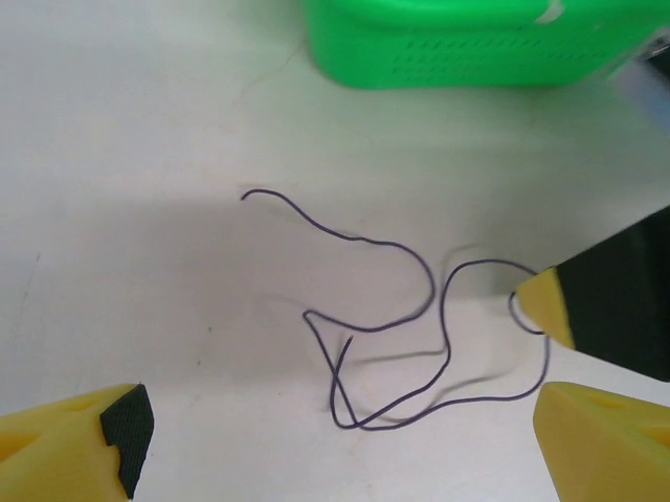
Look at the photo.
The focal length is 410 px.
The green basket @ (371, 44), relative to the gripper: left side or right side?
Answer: Right.
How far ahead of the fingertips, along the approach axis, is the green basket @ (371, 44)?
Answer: Something like 0.15 m.
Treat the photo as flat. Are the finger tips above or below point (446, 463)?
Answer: The finger tips appear above point (446, 463) in the photo.
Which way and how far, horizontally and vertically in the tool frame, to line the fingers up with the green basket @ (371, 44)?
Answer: It's 0.01 m right and 0.08 m up.
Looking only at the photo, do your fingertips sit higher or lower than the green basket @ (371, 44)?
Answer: The fingertips are lower in the photo.
